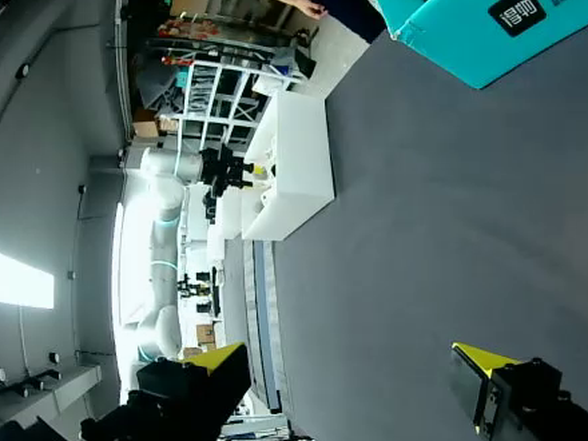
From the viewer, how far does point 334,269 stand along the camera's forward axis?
617mm

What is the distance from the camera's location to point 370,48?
21.49 inches

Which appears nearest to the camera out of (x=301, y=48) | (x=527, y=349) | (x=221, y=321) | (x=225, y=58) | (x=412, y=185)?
(x=527, y=349)

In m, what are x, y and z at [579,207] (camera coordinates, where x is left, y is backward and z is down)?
(-0.273, -0.167, -0.022)

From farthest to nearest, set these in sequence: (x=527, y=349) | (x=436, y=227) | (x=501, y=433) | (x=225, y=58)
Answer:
(x=225, y=58), (x=436, y=227), (x=527, y=349), (x=501, y=433)

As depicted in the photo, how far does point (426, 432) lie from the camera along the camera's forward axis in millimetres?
311

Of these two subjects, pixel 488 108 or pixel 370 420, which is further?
pixel 370 420

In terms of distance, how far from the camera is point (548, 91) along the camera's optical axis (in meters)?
0.19

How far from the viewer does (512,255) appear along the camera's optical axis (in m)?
0.24

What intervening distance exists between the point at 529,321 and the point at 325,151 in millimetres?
569

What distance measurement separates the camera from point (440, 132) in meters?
0.36

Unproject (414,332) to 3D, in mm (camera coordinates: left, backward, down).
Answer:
(-181, -375, 171)

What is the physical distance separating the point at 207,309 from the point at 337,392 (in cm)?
389.8

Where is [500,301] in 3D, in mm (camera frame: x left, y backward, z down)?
(-234, -249, 91)

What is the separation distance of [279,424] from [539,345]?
2.32 m

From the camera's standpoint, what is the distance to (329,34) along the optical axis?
2702mm

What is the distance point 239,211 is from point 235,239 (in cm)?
27.3

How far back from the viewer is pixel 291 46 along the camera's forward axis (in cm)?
312.7

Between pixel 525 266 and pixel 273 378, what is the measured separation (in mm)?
1287

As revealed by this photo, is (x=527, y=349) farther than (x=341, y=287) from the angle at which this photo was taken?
No

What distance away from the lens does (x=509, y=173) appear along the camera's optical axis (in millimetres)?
251

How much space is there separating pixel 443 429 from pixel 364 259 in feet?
1.11

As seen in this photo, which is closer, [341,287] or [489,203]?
[489,203]
